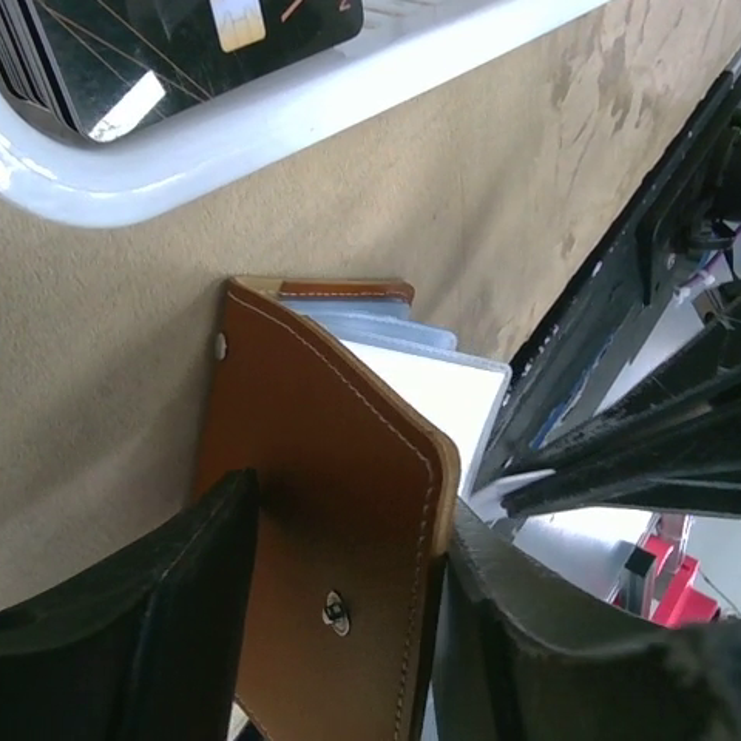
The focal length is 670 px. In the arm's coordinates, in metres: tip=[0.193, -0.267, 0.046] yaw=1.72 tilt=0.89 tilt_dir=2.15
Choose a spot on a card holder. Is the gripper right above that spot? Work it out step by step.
Card holder: pixel (352, 462)
Where the gripper would land: (218, 416)
Error right in the picture ≈ -0.013 m, ignoring height (the point only appears right of the landing spot because of the viewpoint)
Error up in the picture ≈ 0.022 m, ignoring height (the point only appears below the landing spot because of the viewpoint)
Picture right, in the arm's axes = (cos(yaw), sin(yaw)) = (cos(1.72), sin(1.72)) = (-0.149, 0.989)
Picture up, in the arm's axes = (-sin(yaw), cos(yaw)) = (-0.989, -0.149)
Move = error right × picture right + error up × picture up = -0.013 × (-0.149, 0.989) + 0.022 × (-0.989, -0.149) = (-0.020, -0.016) m
Target = tip + move = (0.193, -0.267) + (-0.020, -0.016) = (0.173, -0.283) m
Length of the move = √((-0.020)² + (-0.016)²) = 0.026 m
Lined up (within 0.02 m)? 0.026 ≥ 0.02, so no
